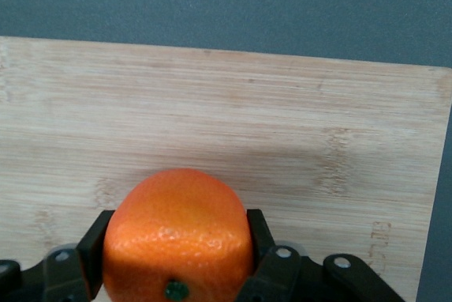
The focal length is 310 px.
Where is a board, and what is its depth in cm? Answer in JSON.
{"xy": [324, 144], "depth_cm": 16.1}
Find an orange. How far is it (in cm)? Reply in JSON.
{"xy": [177, 245], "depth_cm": 11.4}
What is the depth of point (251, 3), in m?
0.165
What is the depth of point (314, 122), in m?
0.160
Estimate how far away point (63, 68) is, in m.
0.162
